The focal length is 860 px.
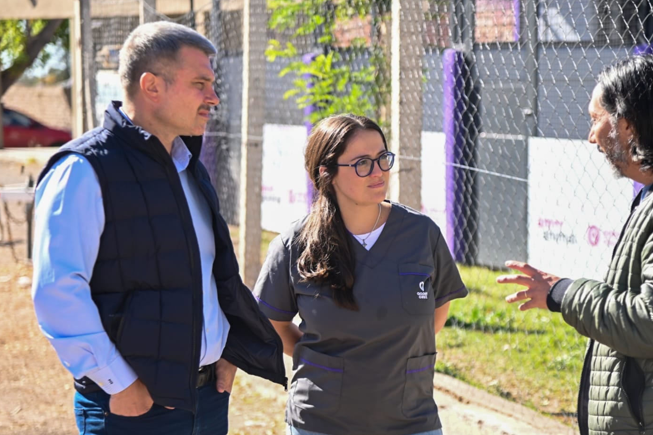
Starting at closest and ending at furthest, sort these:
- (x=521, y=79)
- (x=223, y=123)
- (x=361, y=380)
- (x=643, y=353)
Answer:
1. (x=643, y=353)
2. (x=361, y=380)
3. (x=521, y=79)
4. (x=223, y=123)

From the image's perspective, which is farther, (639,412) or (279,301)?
(279,301)

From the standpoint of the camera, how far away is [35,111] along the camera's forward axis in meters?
38.4

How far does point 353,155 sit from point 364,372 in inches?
27.7

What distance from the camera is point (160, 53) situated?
8.12 ft

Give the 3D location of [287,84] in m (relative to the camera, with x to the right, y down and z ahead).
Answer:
(-0.51, -1.74, 11.22)

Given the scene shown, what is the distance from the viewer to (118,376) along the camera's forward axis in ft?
7.66

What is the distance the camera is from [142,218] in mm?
2393

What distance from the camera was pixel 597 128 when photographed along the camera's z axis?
2.37 m

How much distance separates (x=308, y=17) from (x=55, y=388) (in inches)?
145

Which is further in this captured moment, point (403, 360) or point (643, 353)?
point (403, 360)

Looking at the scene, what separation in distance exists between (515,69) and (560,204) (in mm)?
1334

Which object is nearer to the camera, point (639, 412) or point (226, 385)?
point (639, 412)

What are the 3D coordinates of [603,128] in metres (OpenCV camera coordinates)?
(0.77, -0.25, 2.35)

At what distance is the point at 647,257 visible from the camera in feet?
7.28

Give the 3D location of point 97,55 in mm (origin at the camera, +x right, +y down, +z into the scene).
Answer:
(-2872, -2028, 10776)

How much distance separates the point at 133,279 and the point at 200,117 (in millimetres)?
540

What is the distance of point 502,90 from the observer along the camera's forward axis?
323 inches

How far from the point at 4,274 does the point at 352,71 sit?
4.65 metres

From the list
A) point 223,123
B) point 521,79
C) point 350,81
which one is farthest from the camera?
point 223,123

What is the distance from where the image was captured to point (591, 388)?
2.42m

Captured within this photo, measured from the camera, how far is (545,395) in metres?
5.06

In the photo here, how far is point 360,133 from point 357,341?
2.24 feet
